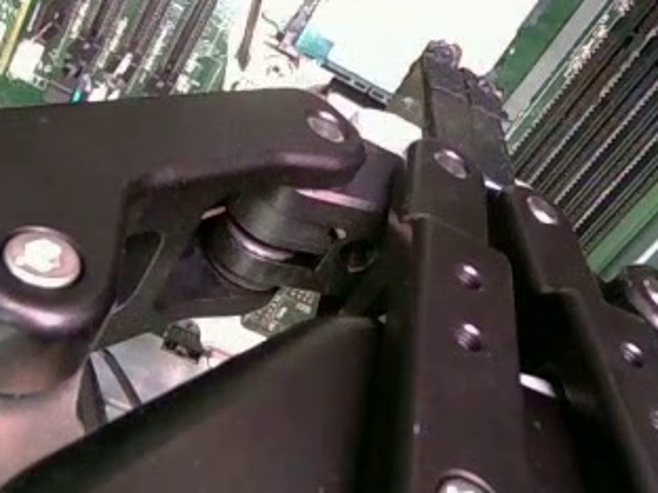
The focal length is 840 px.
which is deeper point column 216, row 346 or point column 410, row 133
a) point column 216, row 346
b) point column 410, row 133
a
which is deeper point column 391, row 416 or point column 465, row 119
a) point column 465, row 119
b) point column 391, row 416
a
which is deeper point column 245, row 123 or point column 150, row 437
a) point column 150, row 437
b) point column 245, row 123
b
Tell me the distance from the camera to point column 420, row 129.
a) 0.310 metres
b) 0.030 metres
c) 0.065 metres
d) 0.141 metres
d
Judging from the image, how far is point column 465, row 119 from point column 391, row 416?
a) 0.079 metres
b) 0.128 metres
a
